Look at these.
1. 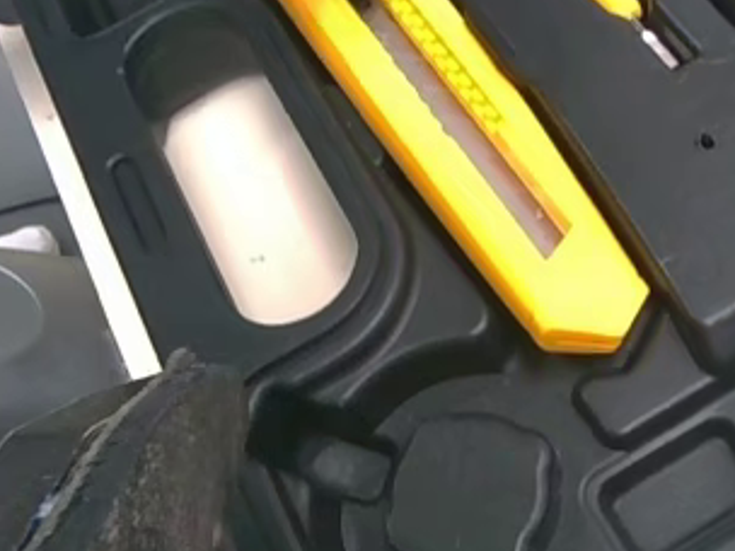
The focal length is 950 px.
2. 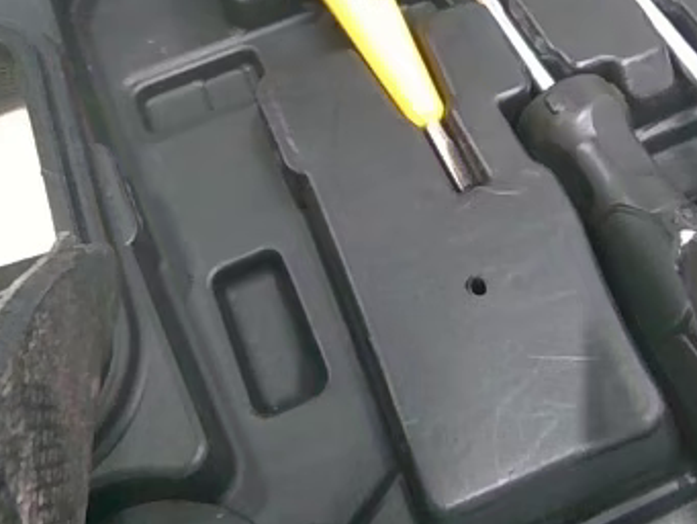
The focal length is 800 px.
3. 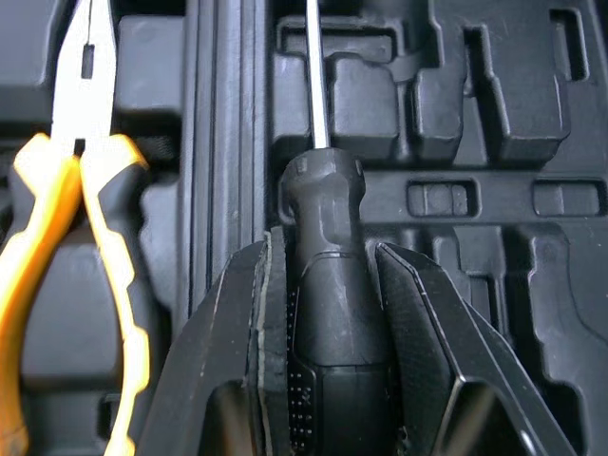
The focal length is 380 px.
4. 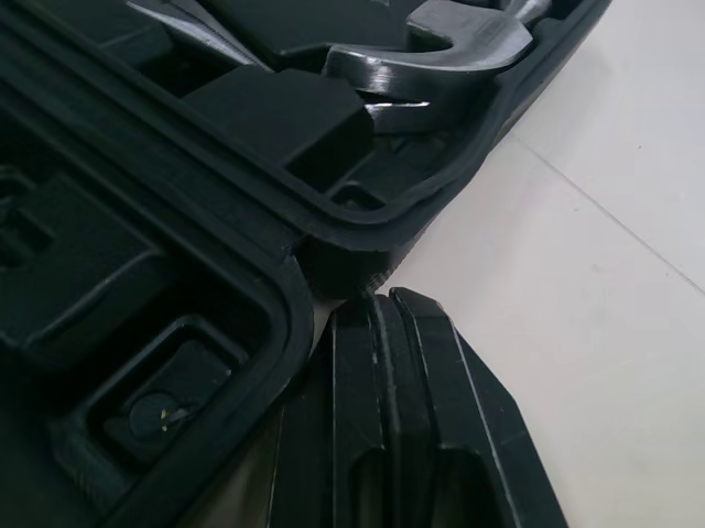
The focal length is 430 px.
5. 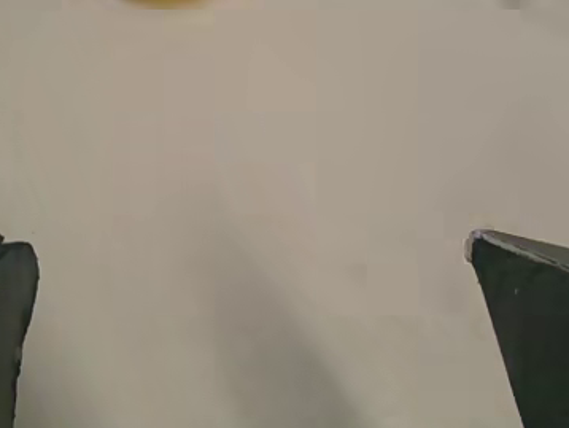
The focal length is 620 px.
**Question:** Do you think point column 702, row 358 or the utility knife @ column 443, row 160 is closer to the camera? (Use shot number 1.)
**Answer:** Should be point column 702, row 358.

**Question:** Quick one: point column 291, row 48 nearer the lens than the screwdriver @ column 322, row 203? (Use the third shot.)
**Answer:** no

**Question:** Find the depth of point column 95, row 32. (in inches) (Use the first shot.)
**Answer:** Somewhere near 8.6 inches.

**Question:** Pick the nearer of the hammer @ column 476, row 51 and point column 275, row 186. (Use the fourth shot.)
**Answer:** Closer: point column 275, row 186

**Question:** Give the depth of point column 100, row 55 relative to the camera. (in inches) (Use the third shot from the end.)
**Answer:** 4.7 inches.

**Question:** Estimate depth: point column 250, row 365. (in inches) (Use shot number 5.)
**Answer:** It's about 5.7 inches away.

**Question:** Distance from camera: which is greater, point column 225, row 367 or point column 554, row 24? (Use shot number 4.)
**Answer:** Point column 554, row 24, I'd say.

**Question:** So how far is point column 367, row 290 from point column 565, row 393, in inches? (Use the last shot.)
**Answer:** I'd say 3.1 inches.

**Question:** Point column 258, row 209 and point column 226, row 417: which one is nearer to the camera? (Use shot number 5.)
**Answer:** Point column 226, row 417 is nearer the lens.

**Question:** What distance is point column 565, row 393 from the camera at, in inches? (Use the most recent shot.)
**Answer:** Its depth is about 3.1 inches.

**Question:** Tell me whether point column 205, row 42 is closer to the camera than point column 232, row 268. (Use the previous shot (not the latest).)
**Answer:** no

